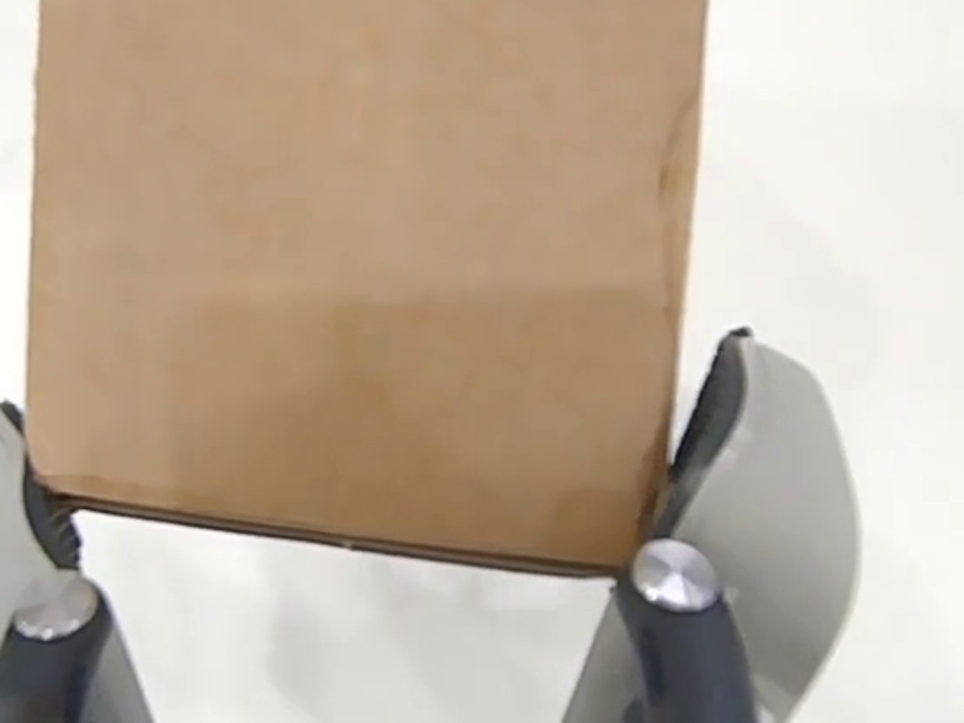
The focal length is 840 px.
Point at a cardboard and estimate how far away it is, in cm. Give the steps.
Pixel: (368, 119)
Edges: (35, 172), (692, 205)
Size in pixels = √((692 − 35)² + (205 − 172)²) = 658 px
Physical size ≈ 7.5 cm
Depth = focal length × physical size / size in pixels = 840 × 7.5 / 658 = 9.6 cm
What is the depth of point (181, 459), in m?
0.10
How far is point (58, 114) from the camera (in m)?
0.10
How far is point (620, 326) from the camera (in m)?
0.09
